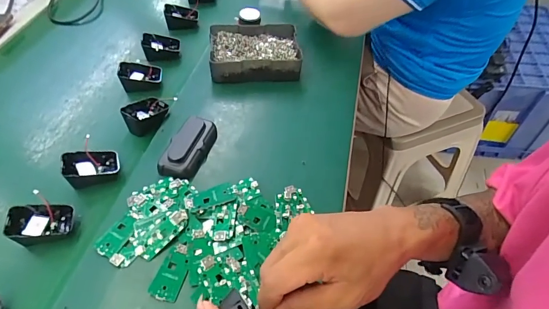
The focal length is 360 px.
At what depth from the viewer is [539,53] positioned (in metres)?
1.230

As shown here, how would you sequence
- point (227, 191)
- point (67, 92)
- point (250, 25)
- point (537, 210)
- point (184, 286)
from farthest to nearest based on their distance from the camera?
1. point (250, 25)
2. point (67, 92)
3. point (227, 191)
4. point (184, 286)
5. point (537, 210)

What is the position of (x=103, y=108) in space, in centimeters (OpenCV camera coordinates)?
(-28.7, -7.7, 60.2)

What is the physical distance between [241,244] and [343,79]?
0.389 meters

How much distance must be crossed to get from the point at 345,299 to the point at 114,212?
1.149 ft

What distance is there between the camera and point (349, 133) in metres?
0.572

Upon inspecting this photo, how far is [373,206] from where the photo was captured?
102.1cm

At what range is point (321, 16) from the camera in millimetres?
680

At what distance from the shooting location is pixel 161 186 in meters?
0.482

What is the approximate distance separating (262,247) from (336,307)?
17.8cm

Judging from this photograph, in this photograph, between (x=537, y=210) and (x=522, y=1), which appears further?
(x=522, y=1)

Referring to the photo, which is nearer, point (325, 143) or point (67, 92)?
point (325, 143)

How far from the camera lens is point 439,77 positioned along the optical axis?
761 mm

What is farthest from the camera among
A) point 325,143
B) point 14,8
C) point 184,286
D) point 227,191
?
point 14,8

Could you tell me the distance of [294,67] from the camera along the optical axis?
0.628m

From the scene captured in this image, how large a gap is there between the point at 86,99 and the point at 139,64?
108 mm

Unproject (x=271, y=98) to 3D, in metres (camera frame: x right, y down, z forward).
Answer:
(-0.006, -0.098, 0.631)

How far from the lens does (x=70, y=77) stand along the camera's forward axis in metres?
0.643

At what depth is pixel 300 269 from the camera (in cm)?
24.4

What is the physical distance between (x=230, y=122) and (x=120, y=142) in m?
0.174

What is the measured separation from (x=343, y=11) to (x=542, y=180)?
0.463m

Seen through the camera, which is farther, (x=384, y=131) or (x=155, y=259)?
(x=384, y=131)

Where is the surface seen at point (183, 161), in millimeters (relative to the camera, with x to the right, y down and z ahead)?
(-126, 10, 494)
